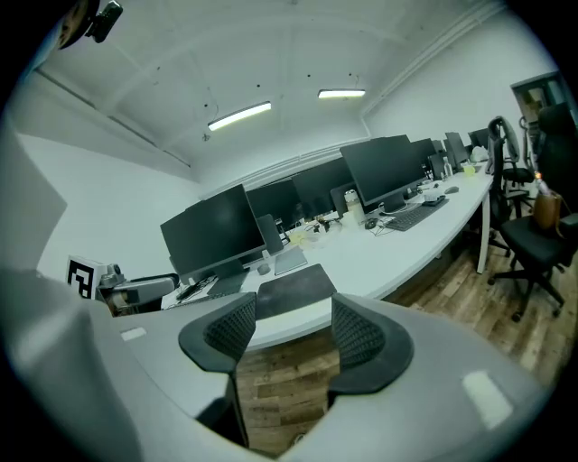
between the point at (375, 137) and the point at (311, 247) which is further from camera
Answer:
point at (375, 137)
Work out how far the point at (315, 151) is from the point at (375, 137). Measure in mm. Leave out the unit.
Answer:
1964
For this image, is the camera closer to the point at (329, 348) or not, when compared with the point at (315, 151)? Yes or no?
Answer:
Yes.
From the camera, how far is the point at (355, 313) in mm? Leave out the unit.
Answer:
63
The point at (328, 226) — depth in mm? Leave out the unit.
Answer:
805
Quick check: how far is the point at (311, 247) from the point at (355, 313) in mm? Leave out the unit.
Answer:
666
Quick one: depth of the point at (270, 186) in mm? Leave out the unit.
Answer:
1044
